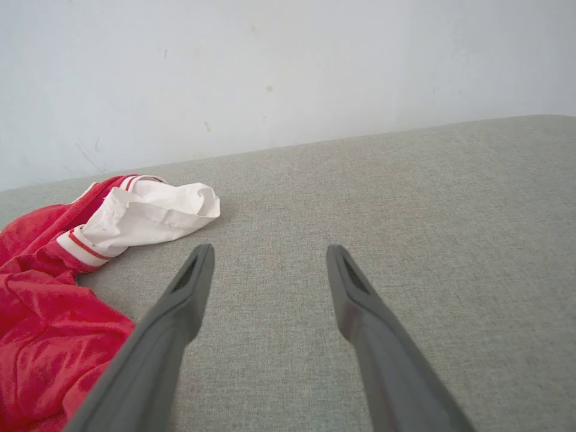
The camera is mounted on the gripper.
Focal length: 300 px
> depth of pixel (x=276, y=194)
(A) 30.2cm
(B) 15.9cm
(A)
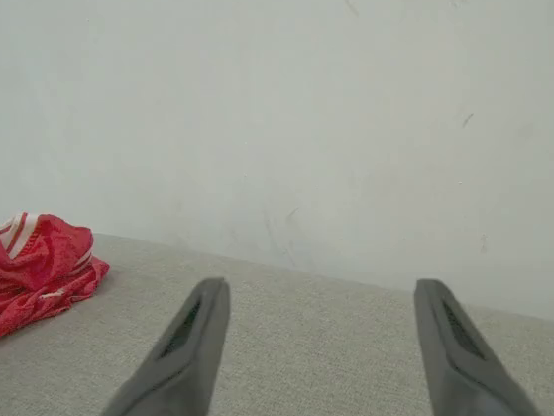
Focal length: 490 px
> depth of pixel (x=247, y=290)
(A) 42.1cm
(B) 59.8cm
(A)
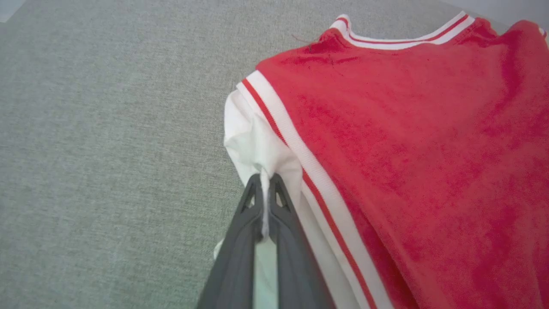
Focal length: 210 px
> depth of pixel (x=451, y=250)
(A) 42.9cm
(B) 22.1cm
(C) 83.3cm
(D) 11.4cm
(D)
